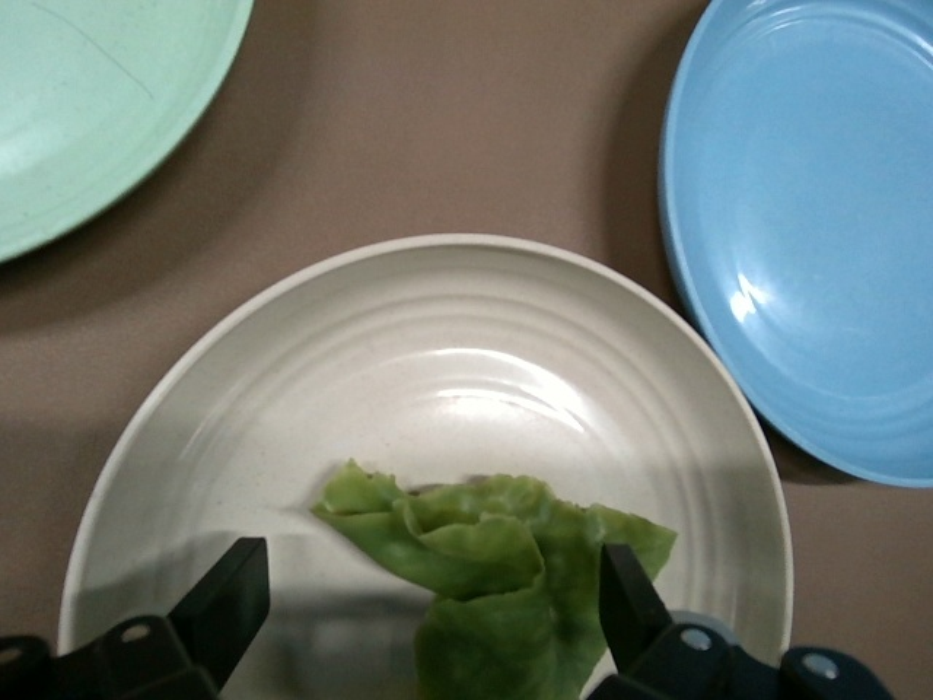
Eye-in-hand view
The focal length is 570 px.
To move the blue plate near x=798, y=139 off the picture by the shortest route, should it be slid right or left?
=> right
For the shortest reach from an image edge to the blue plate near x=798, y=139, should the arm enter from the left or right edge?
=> right
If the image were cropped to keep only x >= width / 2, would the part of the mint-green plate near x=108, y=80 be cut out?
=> yes
